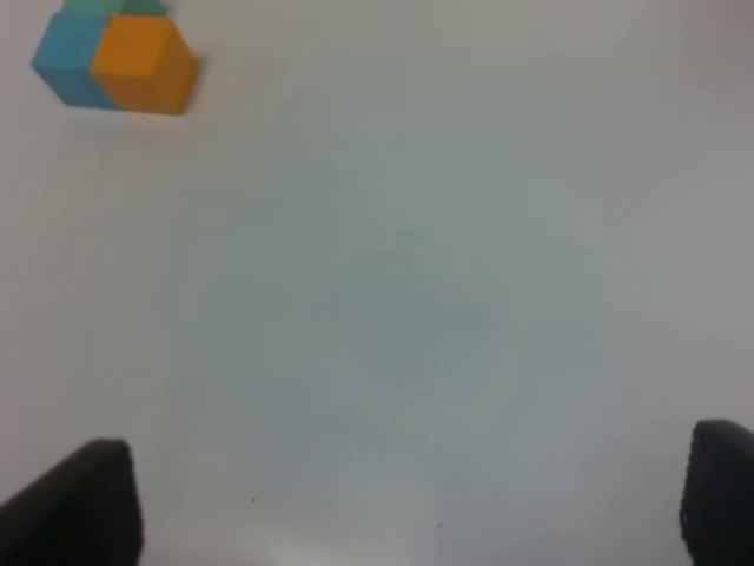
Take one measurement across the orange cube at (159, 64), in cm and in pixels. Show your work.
Real size ≈ 6.3 cm
Edge pixels: (93, 60), (197, 67)
Size in pixels = √((197 − 93)² + (67 − 60)²) = 104 px
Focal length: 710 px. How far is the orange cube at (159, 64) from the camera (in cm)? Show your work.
Depth = focal length × real size / size in pixels = 710 × 6.3 / 104 = 43.0 cm
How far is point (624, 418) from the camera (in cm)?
32.7
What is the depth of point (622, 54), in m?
0.41
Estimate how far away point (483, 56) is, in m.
0.42
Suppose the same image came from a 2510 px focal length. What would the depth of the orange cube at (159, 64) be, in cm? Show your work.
Depth = focal length × real size / size in pixels = 2510 × 6.3 / 104 = 152.0 cm
